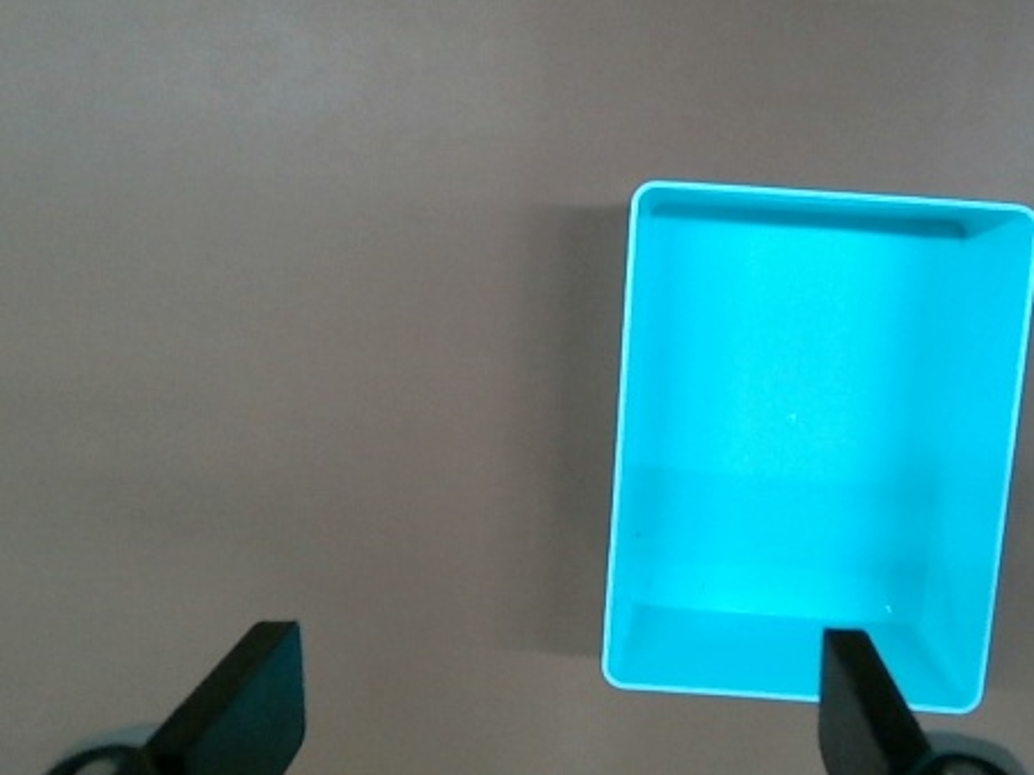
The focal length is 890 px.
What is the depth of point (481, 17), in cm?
61.0
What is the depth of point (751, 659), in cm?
59.2
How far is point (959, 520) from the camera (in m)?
0.603
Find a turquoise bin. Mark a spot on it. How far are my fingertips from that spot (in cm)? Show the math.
Where the fingertips would meet: pixel (569, 645), depth ≈ 16.4 cm
Turquoise bin: pixel (822, 344), depth ≈ 62.7 cm
Forward = object depth − fingertip depth = 62.7 − 16.4 = 46.3 cm
Right of the fingertips ≈ 14.9 cm
Down from the fingertips ≈ -4.5 cm
Distance = √(forward² + right² + down²) = √(46.3² + 14.9² + (-4.5)²) = 48.8 cm
